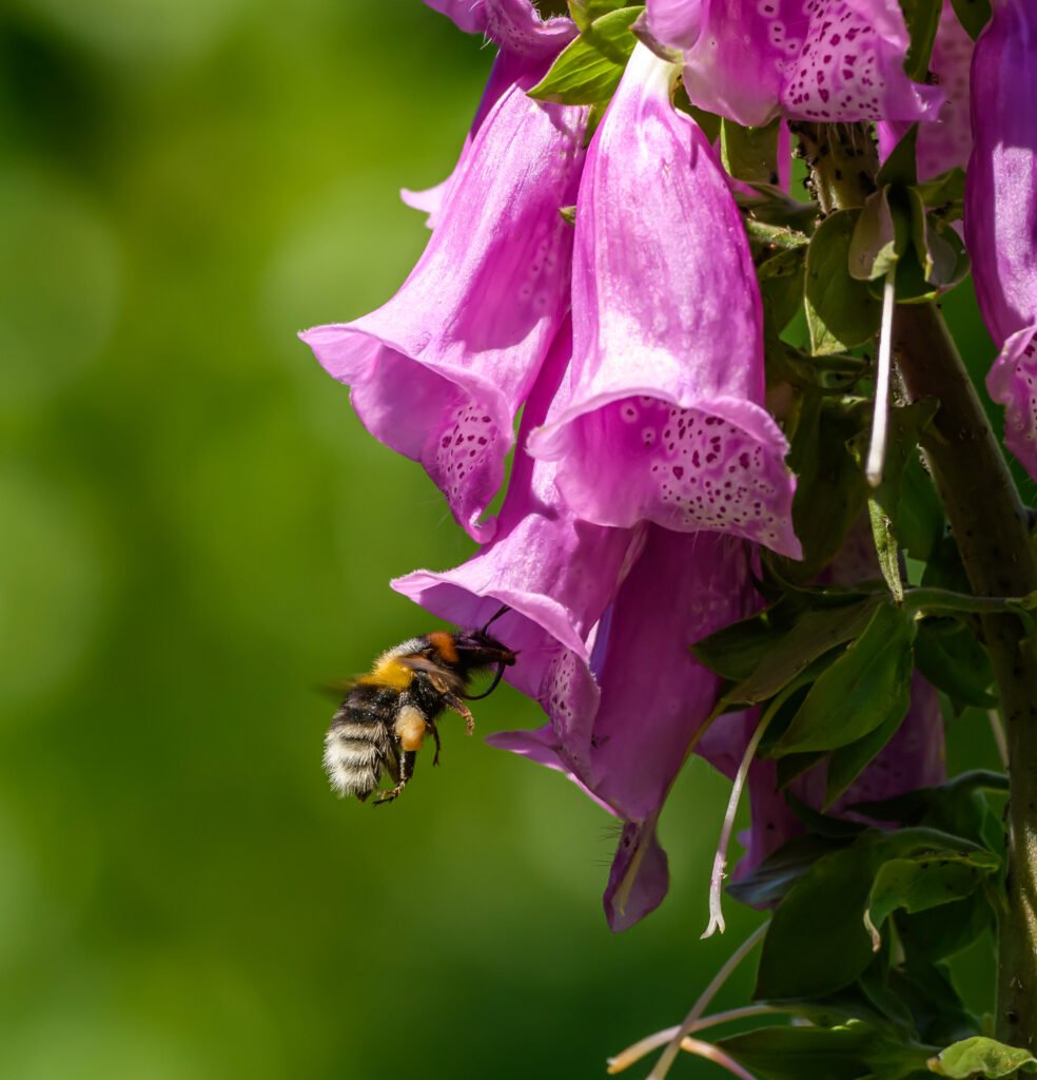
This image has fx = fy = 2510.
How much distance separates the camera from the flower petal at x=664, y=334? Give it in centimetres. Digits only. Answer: 20.6
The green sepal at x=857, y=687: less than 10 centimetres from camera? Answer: Nope
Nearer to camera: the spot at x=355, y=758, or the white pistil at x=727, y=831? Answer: white pistil at x=727, y=831
